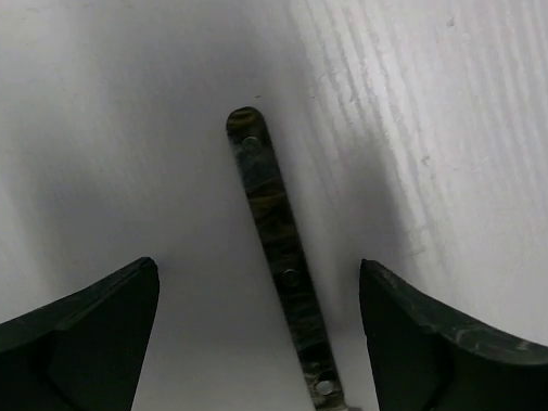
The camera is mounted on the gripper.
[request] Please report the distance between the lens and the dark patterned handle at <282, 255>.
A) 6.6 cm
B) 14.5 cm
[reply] B)
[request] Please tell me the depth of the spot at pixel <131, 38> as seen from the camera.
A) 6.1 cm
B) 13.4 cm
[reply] B)
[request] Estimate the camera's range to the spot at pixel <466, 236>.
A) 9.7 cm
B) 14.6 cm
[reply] B)
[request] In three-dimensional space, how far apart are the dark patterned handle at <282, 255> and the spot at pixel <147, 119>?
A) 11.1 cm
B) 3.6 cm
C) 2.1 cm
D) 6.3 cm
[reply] D)
